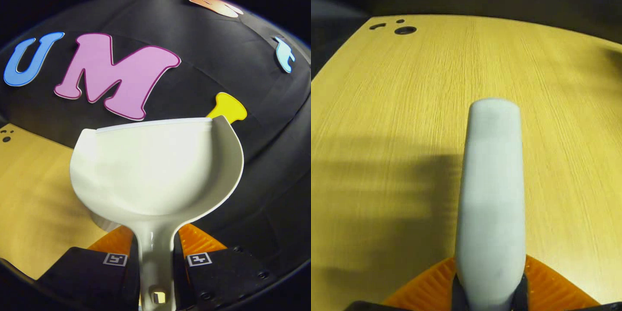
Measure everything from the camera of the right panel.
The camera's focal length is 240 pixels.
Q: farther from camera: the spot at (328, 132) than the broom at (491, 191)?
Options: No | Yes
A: Yes
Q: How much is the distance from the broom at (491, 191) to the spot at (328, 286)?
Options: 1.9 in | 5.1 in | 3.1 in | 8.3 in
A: 8.3 in
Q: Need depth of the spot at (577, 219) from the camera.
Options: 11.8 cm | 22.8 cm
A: 22.8 cm
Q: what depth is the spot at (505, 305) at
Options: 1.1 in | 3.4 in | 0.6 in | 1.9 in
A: 3.4 in
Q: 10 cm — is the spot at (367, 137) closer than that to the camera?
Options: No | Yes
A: No
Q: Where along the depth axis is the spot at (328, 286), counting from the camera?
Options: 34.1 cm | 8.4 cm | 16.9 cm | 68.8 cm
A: 16.9 cm
